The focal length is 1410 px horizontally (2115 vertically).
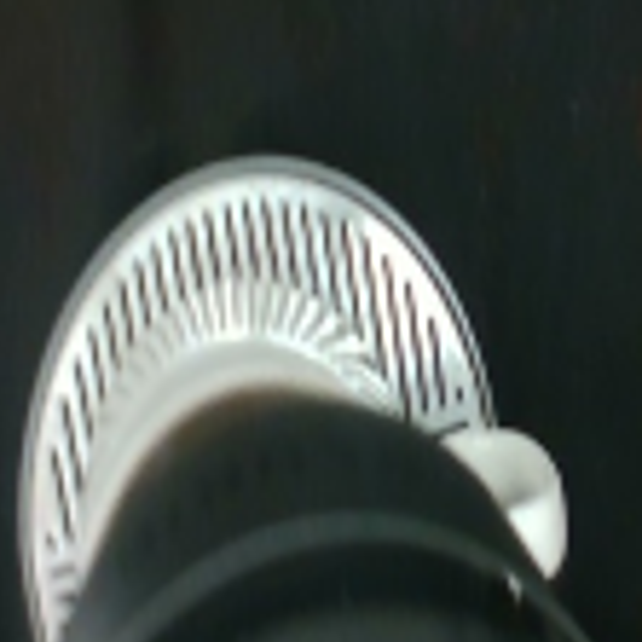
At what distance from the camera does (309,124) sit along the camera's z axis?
0.455m

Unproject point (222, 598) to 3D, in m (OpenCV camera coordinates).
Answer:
(-0.013, 0.025, 0.194)

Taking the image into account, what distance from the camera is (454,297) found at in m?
0.443

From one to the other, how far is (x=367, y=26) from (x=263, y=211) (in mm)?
55

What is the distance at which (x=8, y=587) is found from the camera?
0.462 metres

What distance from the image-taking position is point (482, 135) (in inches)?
18.14

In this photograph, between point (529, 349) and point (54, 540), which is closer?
point (54, 540)

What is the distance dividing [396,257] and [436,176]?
31 mm

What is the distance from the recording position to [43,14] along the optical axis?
445mm

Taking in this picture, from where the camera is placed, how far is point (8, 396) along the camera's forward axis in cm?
45.6

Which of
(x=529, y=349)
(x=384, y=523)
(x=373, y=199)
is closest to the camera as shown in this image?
(x=384, y=523)

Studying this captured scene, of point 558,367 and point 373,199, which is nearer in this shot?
point 373,199

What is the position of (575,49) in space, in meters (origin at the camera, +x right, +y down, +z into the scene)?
(0.083, -0.059, 0.461)

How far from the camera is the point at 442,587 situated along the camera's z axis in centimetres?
18.9

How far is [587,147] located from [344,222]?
0.086 metres

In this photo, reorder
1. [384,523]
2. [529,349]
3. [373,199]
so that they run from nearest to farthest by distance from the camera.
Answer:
[384,523] < [373,199] < [529,349]

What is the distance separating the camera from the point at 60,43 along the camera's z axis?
44.6 cm

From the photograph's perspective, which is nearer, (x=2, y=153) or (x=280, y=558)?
(x=280, y=558)

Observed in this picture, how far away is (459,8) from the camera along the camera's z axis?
45.6 cm

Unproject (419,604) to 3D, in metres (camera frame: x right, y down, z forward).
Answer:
(0.013, 0.025, 0.185)

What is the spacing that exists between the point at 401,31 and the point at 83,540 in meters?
0.146

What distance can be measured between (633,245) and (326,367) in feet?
0.385
